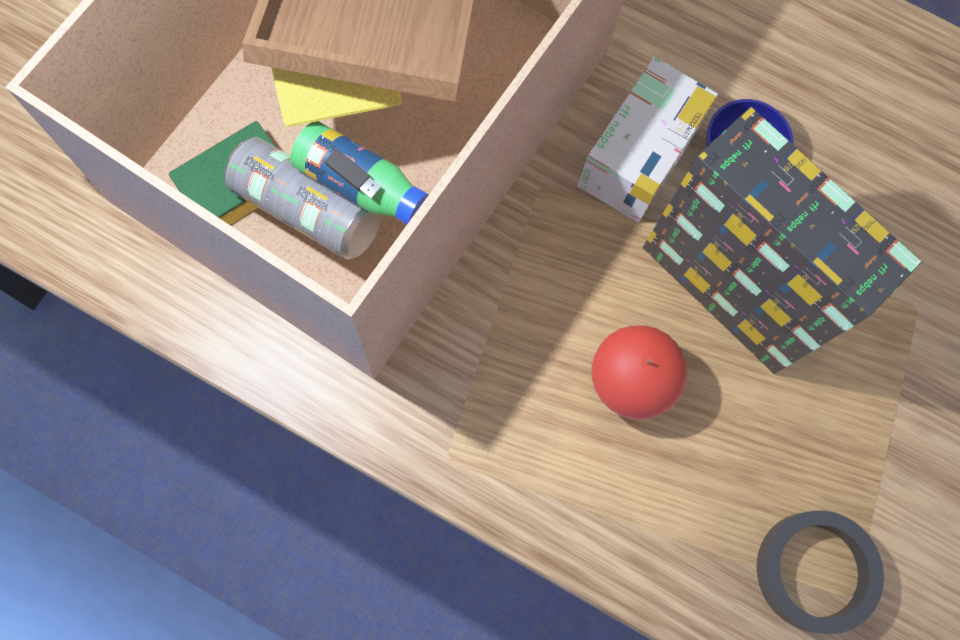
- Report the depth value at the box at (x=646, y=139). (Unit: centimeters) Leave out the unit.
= 86.1
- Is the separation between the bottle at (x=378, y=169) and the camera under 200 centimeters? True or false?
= True
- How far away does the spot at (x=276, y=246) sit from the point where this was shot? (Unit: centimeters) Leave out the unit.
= 89.5
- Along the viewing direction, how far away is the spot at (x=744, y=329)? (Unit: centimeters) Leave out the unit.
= 86.3
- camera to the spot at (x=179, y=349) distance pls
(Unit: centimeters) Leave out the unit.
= 87.1
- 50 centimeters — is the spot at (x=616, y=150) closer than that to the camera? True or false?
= False
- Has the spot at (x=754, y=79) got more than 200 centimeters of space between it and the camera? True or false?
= False
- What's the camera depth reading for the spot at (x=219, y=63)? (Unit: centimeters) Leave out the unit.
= 92.4
